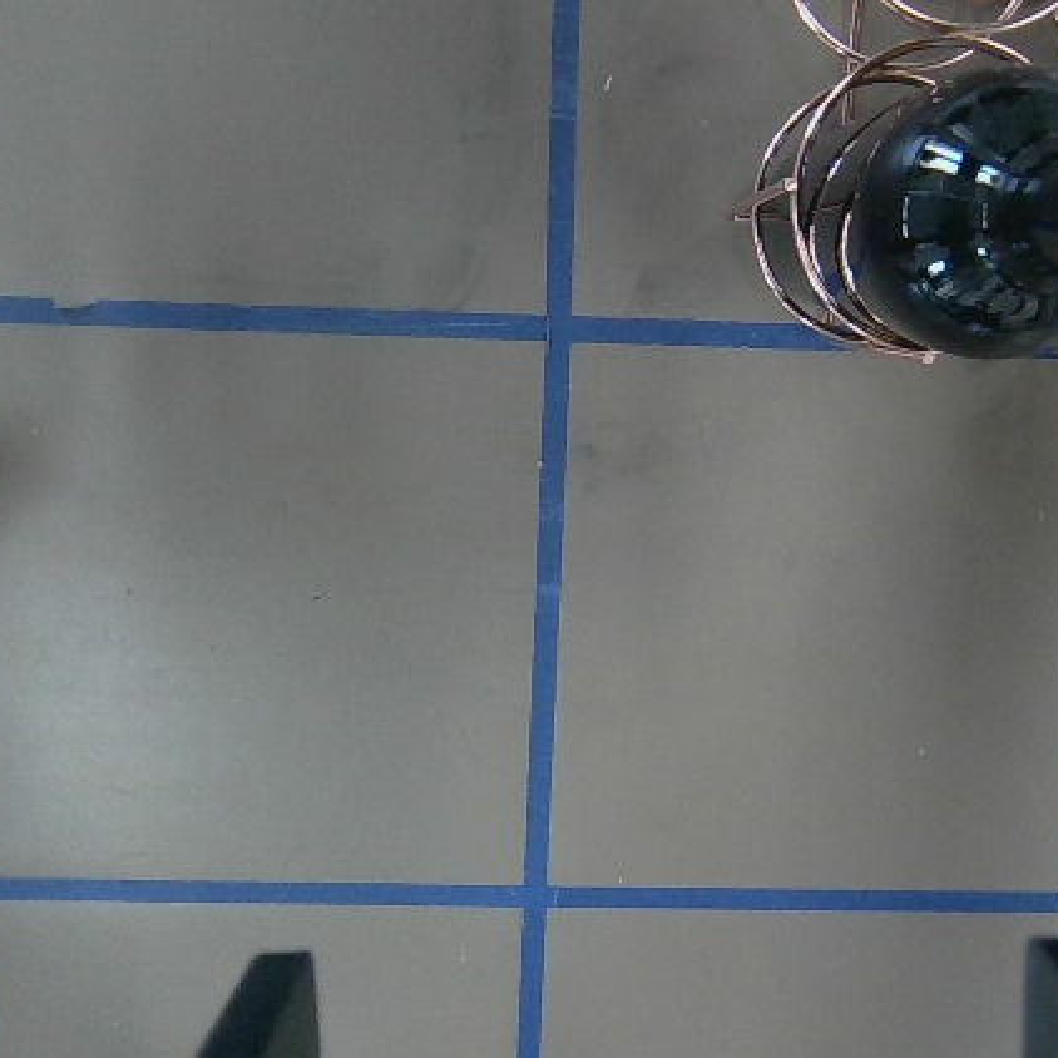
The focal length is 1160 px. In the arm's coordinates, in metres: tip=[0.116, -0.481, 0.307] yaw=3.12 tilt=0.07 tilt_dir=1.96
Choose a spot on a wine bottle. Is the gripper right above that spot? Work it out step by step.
Wine bottle: pixel (1009, 201)
Spot straight below the gripper: (585, 563)
Gap right in the image ≈ 0.091 m
Gap up in the image ≈ 0.116 m
Image right, in the arm's axes = (cos(yaw), sin(yaw)) = (cos(3.12), sin(3.12)) = (-1.000, 0.022)
Image up, in the arm's axes = (-sin(yaw), cos(yaw)) = (-0.022, -1.000)
Move = gap right × image right + gap up × image up = 0.091 × (-1.000, 0.022) + 0.116 × (-0.022, -1.000) = (-0.094, -0.114) m
Target = tip + move = (0.116, -0.481) + (-0.094, -0.114) = (0.022, -0.595) m
Length of the move = √((-0.094)² + (-0.114)²) = 0.148 m
Lined up (within 0.02 m)? 0.148 ≥ 0.02, so no
